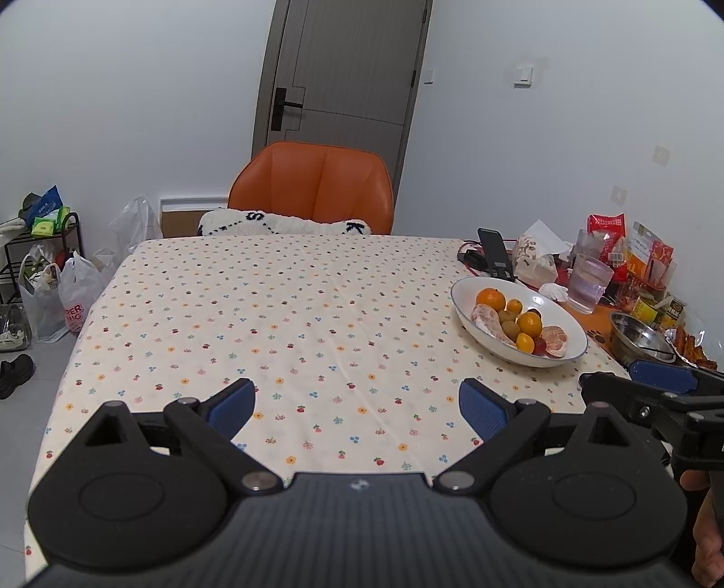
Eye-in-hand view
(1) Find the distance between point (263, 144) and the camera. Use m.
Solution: ~1.578 metres.
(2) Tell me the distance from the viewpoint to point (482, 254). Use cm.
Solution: ~66.0 centimetres.
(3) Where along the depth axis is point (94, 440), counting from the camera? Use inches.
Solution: ~2.5 inches.
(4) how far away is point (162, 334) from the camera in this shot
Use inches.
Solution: ~12.5 inches.
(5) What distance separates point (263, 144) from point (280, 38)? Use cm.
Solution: ~60.3 centimetres.
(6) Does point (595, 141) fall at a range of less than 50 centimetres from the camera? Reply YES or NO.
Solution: NO.
